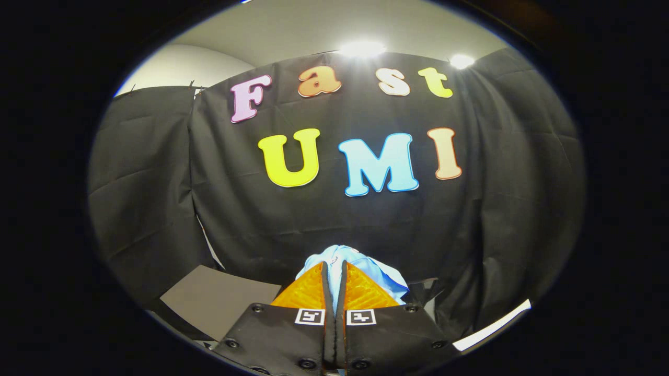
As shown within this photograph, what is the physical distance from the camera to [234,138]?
766mm

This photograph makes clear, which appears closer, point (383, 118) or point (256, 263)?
point (383, 118)

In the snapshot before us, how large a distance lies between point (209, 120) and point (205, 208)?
605 millimetres

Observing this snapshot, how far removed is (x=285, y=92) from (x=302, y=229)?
2.873 feet

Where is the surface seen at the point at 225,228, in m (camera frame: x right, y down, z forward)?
(-0.643, 0.219, 0.802)

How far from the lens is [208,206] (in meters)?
0.76

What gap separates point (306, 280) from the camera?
0.338 ft

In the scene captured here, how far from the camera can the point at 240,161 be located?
79.0cm

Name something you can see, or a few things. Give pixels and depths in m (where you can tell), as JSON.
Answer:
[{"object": "grey board", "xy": [219, 300], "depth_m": 0.298}, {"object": "light blue cloth", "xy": [366, 266]}]

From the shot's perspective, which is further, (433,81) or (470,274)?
(470,274)

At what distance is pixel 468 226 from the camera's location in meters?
0.79

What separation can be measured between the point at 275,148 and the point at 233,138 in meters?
0.27

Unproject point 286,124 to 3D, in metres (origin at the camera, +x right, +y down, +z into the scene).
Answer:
(-0.271, -0.423, 0.790)

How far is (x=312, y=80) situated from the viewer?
726 millimetres

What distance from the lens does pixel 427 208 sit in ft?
2.62

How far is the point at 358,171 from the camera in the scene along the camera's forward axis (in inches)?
31.76

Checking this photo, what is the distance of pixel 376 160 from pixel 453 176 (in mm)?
434
